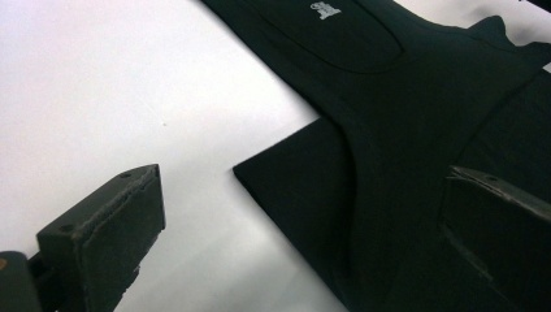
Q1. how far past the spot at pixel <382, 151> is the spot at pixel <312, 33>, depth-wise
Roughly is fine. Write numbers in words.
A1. six centimetres

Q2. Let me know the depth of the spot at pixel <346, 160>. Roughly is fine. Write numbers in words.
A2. seventeen centimetres

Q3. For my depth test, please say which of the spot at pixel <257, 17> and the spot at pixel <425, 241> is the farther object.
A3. the spot at pixel <257, 17>

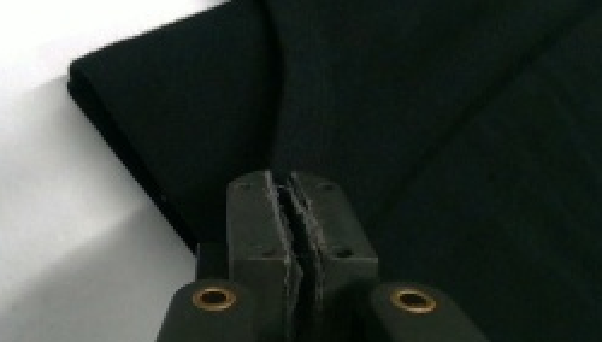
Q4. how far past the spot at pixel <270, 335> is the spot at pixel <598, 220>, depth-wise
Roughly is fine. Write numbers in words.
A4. twelve centimetres

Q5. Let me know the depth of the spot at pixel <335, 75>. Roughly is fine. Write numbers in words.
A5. eighteen centimetres

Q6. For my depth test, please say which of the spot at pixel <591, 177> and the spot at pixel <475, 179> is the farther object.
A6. the spot at pixel <591, 177>

